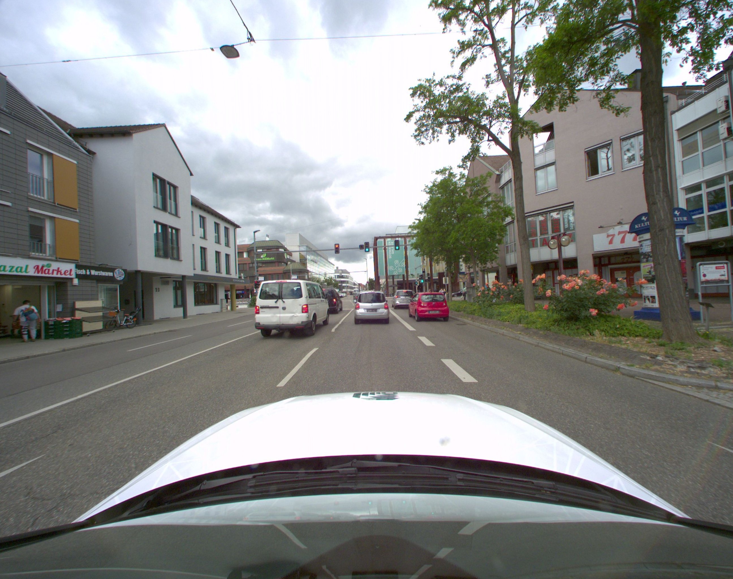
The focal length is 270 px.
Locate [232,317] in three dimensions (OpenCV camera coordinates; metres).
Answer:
(-11.09, 2.36, 21.85)

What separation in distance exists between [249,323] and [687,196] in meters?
26.2

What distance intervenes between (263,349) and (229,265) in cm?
2902

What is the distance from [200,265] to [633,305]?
103ft

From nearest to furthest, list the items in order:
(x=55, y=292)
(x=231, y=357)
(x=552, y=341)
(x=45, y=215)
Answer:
(x=231, y=357) < (x=552, y=341) < (x=45, y=215) < (x=55, y=292)

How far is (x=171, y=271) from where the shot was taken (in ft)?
63.6

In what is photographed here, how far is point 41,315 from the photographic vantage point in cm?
1184

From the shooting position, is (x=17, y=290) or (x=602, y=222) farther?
(x=602, y=222)

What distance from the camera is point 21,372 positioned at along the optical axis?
6463mm

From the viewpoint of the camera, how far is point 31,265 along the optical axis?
11105 millimetres

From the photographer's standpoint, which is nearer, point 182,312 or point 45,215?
point 45,215

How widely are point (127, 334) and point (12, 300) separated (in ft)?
18.5

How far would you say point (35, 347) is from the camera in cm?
1035

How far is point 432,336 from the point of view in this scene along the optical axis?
9081 millimetres

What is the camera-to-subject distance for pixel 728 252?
16789 mm

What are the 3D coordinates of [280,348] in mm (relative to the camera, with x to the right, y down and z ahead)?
(-2529, 1672, 7637)

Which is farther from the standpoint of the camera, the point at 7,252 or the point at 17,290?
the point at 17,290

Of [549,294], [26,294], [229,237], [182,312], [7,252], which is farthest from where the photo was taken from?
[229,237]

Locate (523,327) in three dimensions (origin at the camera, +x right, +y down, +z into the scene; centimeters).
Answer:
(493, 126, 889)

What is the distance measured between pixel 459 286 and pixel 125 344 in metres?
58.9

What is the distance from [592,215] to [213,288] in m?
34.8

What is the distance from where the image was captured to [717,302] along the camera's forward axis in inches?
551

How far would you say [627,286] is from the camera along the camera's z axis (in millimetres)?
7199
